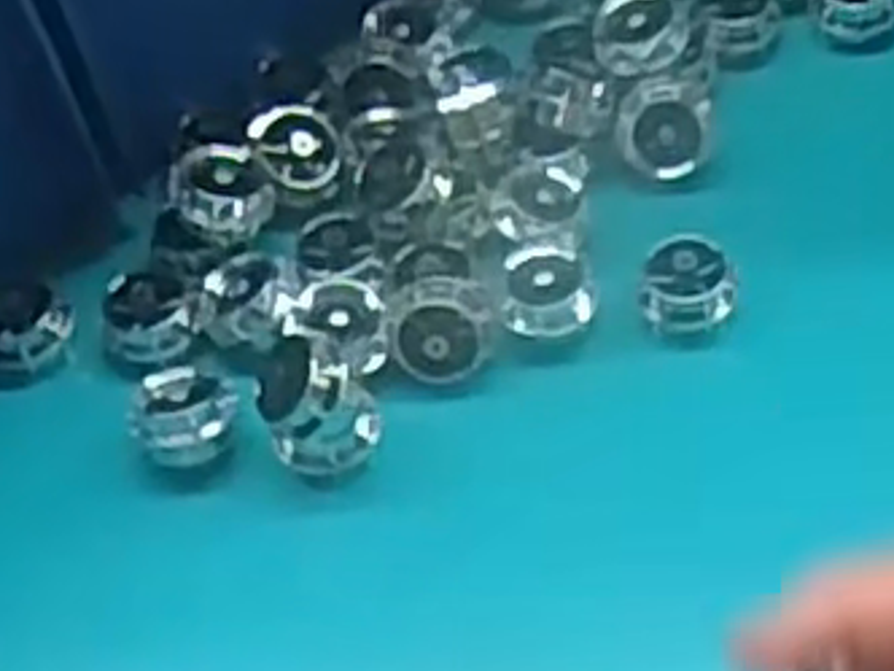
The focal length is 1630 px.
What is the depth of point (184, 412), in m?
0.374
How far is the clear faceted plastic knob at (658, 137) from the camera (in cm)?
41.6
